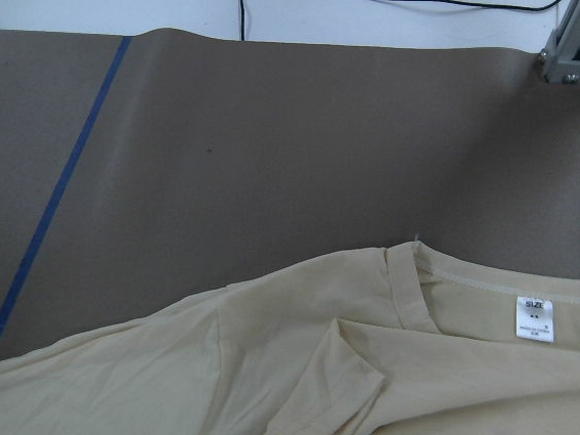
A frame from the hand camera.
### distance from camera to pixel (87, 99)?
43.3 cm

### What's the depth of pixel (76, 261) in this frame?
36.3 cm

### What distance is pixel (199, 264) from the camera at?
34.6 cm

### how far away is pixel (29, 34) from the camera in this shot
48.6 cm

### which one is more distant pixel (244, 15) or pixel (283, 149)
Pixel (244, 15)

